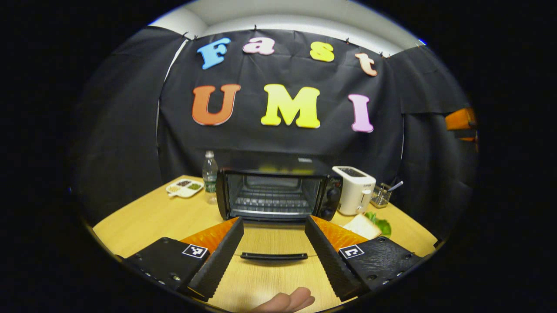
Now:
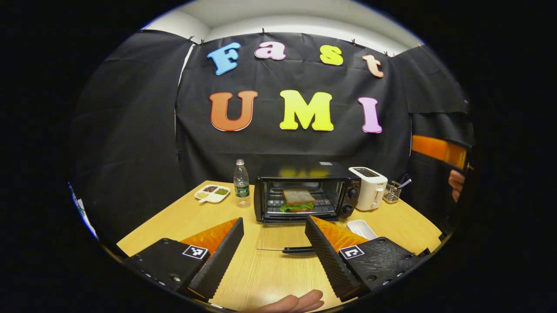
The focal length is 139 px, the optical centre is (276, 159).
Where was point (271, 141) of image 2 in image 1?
[251, 137]
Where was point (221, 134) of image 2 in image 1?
[200, 128]
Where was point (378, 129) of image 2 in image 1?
[369, 128]
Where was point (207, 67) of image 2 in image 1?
[195, 61]
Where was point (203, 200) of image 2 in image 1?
[172, 194]
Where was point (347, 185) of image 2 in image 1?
[325, 184]
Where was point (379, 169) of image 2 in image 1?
[367, 170]
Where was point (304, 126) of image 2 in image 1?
[288, 122]
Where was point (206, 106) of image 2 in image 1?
[189, 99]
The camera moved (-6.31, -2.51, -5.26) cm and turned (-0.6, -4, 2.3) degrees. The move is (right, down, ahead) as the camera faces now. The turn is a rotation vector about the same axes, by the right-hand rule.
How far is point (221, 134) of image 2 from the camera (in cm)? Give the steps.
Same point in image 1: (200, 128)
Lens distortion: too large to triangulate
Estimated depth ≈ 80.9 cm
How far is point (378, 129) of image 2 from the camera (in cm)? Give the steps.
Same point in image 1: (369, 128)
Lens distortion: too large to triangulate
Estimated depth ≈ 72.6 cm
